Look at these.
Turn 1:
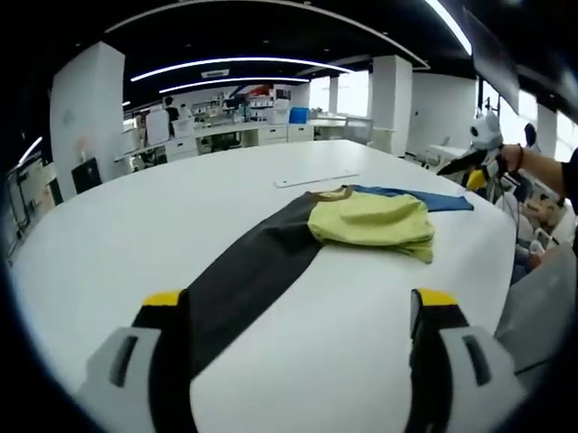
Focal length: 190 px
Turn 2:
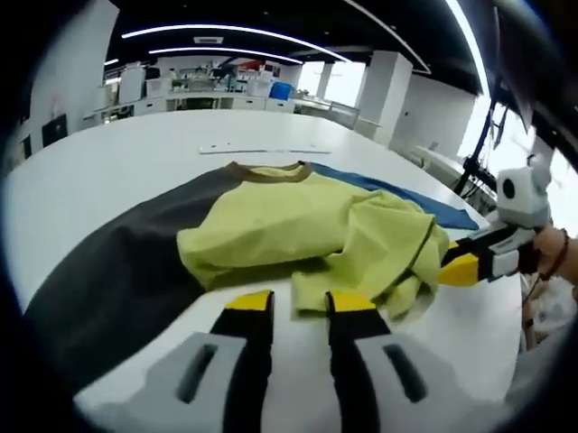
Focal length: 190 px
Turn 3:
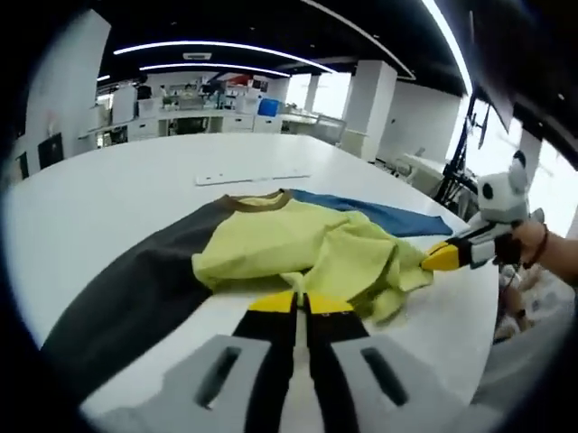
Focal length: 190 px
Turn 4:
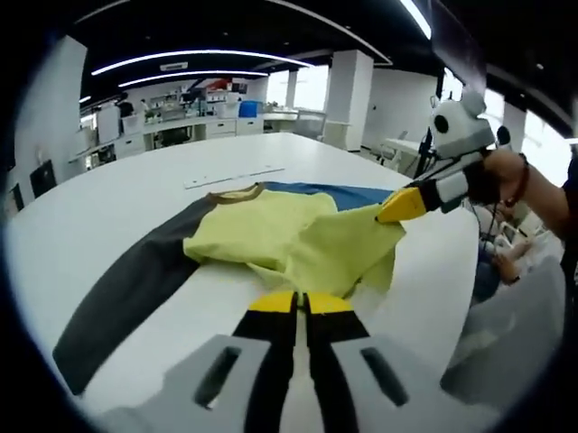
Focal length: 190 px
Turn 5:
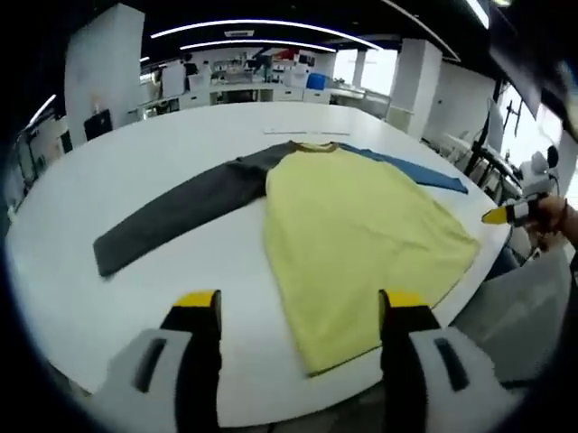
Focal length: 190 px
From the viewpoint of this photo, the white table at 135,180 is 1 foot away.
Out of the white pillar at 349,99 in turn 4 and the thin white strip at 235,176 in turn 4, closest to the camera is the thin white strip.
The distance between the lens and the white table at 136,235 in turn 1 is 1 foot.
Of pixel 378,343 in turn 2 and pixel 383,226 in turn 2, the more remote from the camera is pixel 383,226 in turn 2.
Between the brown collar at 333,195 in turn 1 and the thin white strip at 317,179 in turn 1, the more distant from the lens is the thin white strip.
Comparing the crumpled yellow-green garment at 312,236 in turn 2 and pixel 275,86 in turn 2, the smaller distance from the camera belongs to the crumpled yellow-green garment at 312,236 in turn 2.
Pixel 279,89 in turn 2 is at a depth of 7 feet.
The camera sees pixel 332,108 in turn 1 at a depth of 19 feet.
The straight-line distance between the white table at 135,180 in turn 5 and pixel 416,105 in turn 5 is 16 feet.
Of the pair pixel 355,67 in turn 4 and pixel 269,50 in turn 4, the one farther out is pixel 269,50 in turn 4.
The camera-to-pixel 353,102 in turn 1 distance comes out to 17 feet.
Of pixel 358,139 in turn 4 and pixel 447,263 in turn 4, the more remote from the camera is pixel 358,139 in turn 4.
